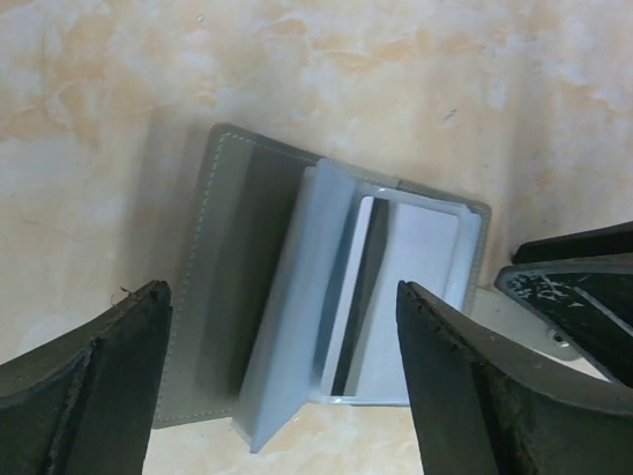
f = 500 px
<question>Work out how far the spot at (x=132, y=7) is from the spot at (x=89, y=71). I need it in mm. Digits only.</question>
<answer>27</answer>
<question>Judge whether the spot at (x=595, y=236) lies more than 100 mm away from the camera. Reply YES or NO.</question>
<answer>YES.</answer>
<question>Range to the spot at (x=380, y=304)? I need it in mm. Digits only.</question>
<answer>216</answer>
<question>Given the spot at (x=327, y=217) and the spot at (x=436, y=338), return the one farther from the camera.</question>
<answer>spot at (x=327, y=217)</answer>
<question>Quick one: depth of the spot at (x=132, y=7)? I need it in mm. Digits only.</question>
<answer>166</answer>
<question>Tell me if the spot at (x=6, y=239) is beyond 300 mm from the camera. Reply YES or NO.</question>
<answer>NO.</answer>
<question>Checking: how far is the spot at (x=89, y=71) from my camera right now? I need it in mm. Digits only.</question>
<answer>163</answer>
